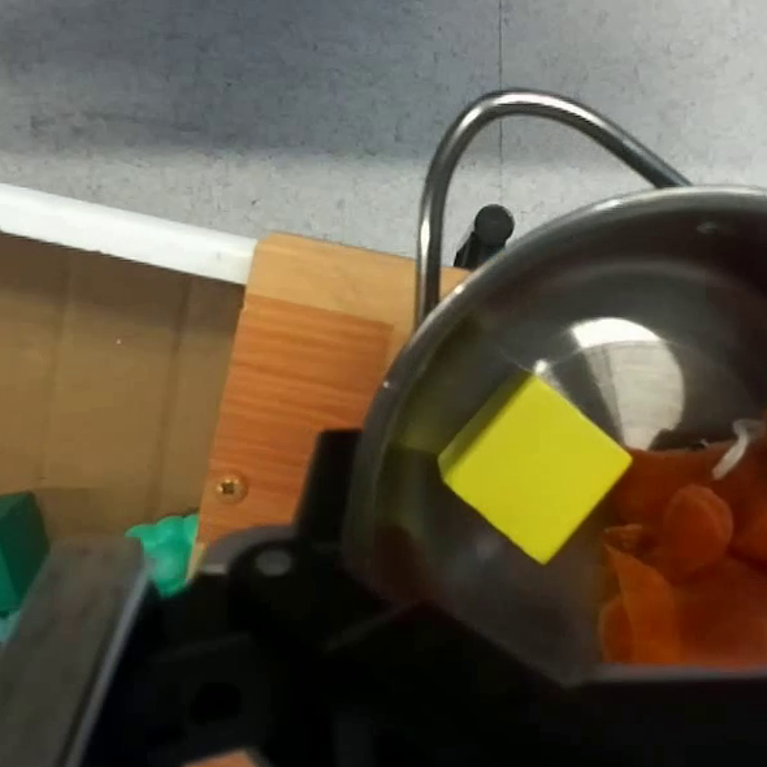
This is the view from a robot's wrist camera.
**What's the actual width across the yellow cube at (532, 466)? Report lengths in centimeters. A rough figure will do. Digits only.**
3

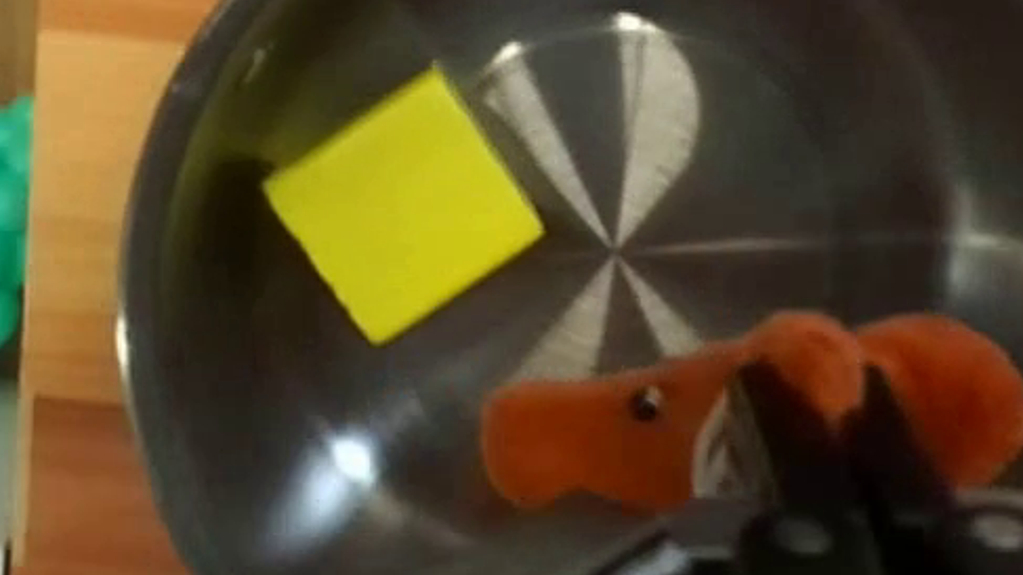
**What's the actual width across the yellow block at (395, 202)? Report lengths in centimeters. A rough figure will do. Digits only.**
3

